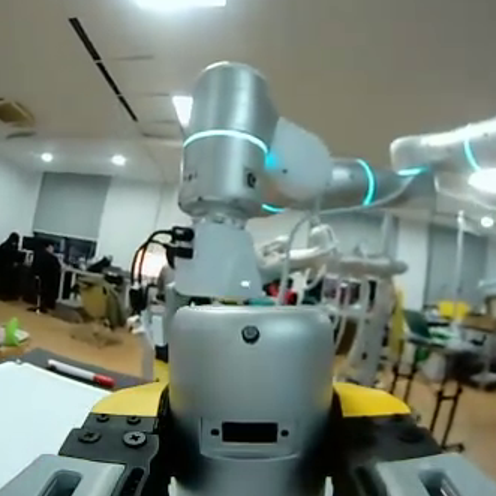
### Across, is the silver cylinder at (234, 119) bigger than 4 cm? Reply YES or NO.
YES.

